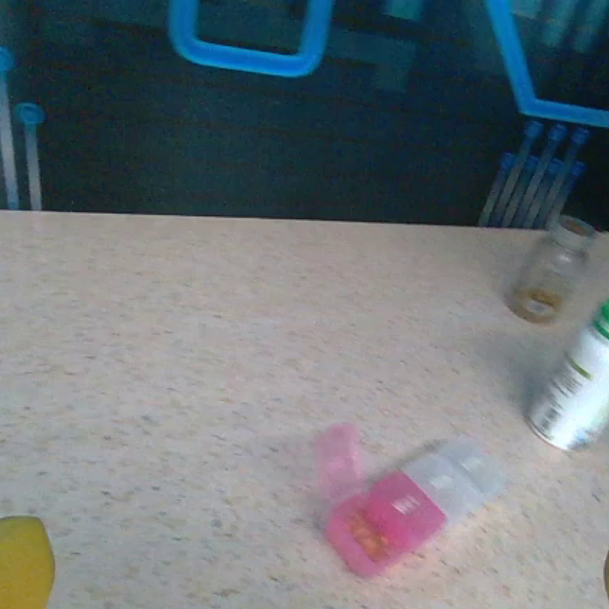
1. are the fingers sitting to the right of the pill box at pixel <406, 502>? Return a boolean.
False
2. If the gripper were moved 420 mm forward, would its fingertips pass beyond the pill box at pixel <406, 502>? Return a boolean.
True
